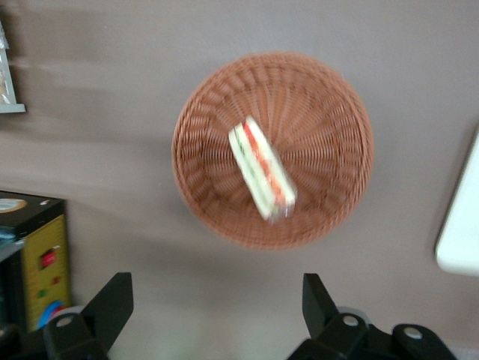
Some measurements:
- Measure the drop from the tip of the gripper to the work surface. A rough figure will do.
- I'd estimate 0.33 m.
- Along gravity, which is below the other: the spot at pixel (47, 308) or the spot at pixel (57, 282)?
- The spot at pixel (57, 282) is lower.
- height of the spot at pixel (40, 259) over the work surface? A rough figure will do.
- Its height is 0.08 m.
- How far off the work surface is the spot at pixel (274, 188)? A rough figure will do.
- Its height is 0.12 m.
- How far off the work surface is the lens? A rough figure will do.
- It's 0.47 m up.
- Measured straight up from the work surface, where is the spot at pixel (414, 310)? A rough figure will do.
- Its height is 0.00 m.
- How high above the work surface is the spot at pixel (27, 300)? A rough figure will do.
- Its height is 0.12 m.
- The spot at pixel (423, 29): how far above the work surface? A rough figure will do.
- Its height is 0.00 m.
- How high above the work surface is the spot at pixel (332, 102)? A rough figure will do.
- Its height is 0.03 m.
